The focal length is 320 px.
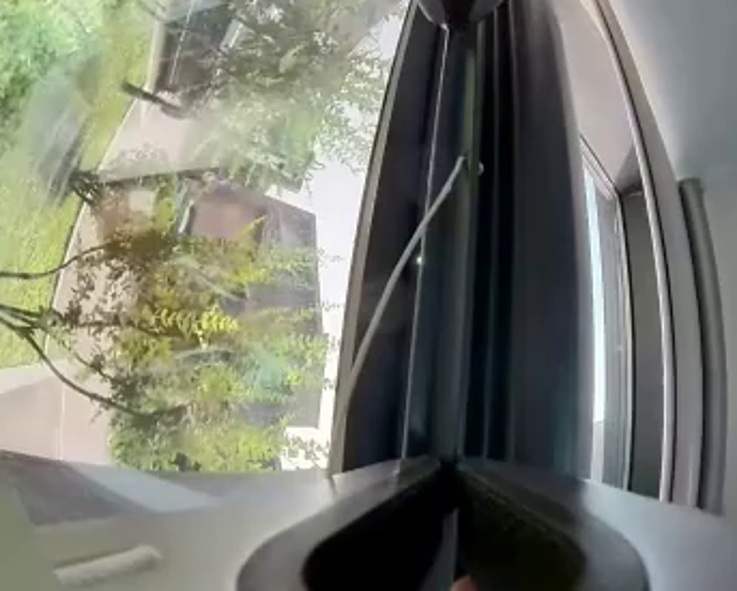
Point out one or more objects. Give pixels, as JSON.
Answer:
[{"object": "thin cord", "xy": [377, 316]}]

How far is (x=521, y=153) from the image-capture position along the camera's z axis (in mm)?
135

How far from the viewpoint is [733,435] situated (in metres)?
0.353

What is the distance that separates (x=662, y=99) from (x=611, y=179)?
261mm

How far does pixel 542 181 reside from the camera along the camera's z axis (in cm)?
12.9

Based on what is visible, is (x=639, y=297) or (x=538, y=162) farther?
(x=639, y=297)

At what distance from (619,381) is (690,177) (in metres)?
0.516

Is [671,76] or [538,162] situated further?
[671,76]

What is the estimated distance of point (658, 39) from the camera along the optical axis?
0.887ft

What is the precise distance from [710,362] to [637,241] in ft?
1.062

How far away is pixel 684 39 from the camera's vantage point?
248 millimetres

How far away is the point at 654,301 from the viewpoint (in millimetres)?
534

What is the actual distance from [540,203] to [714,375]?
2.224 ft

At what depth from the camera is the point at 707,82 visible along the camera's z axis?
284 millimetres

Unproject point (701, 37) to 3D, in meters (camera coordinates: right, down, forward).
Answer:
(0.437, -0.379, 0.230)

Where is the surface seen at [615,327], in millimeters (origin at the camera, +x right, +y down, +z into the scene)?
(514, 70, 555)

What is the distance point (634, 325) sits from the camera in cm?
56.4
